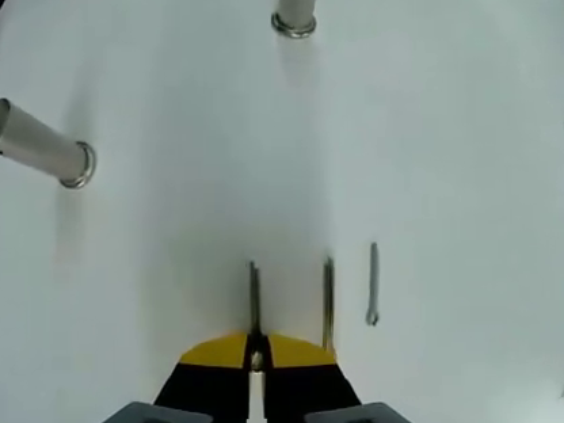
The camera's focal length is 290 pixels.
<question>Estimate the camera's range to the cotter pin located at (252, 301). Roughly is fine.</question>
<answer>123 mm.</answer>
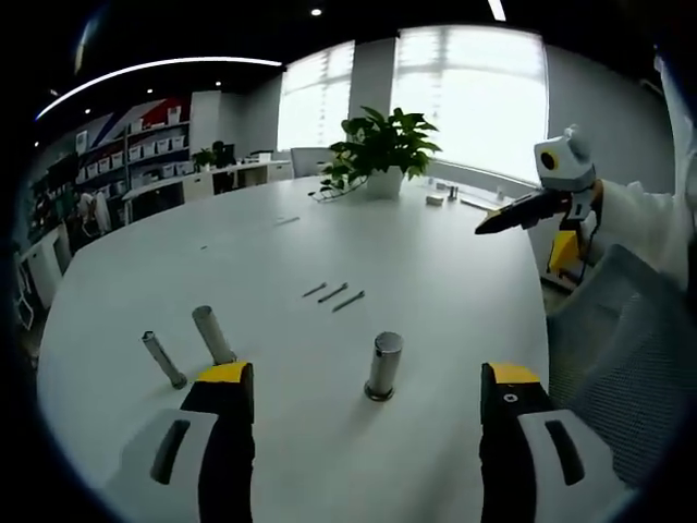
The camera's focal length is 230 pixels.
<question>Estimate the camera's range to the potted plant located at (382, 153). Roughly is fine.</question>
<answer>745 mm.</answer>
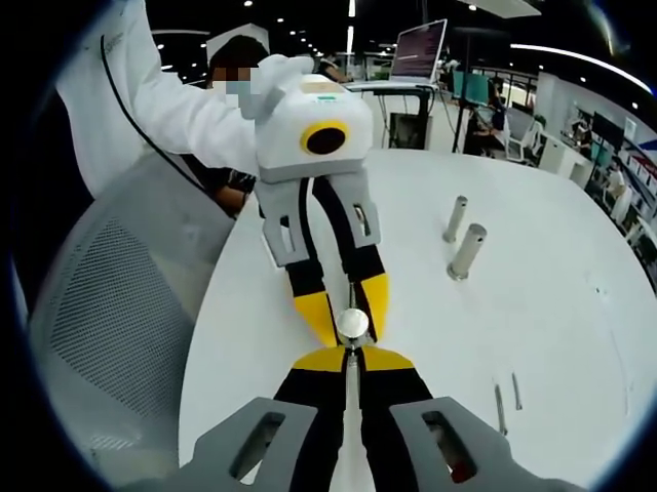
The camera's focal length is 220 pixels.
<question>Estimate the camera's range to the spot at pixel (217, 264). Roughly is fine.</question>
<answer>246 mm.</answer>
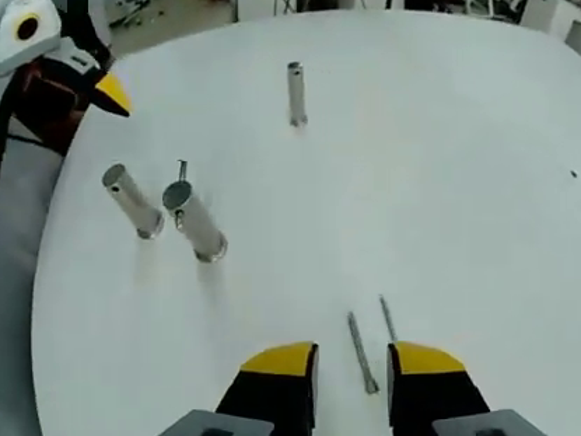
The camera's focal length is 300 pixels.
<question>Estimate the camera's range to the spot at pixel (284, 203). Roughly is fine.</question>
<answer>227 mm.</answer>
